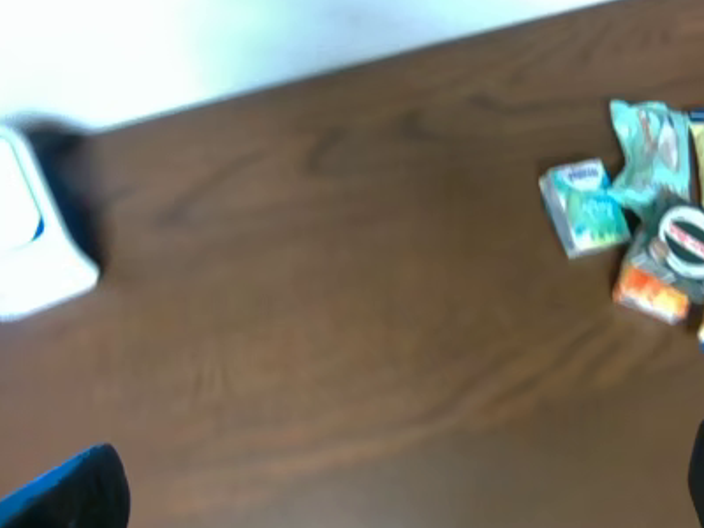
### Quick one: depth of pixel column 37, row 322? Reply in plain English.
Estimated at 49.7 cm.

### How far into the scene is pixel column 293, row 354, counting from the camera? Reply in plain English.
About 47.3 cm from the camera.

### How far away does pixel column 579, row 196 sit from the point where this was shot? Reply in plain English.
The depth is 46.6 cm.

### At what distance from the camera does pixel column 363, row 16 appear? Reply in plain English.
Looks like 50.1 cm.

### Give me the depth of pixel column 407, row 359. Reply in plain English.
46.4 cm or so.

### I'd like the distance from the camera to pixel column 509, row 102. Reply in plain English.
Around 53.6 cm.

### what is distance between pixel column 293, row 354 and pixel column 37, row 322
Reply in plain English.
About 21.8 cm.

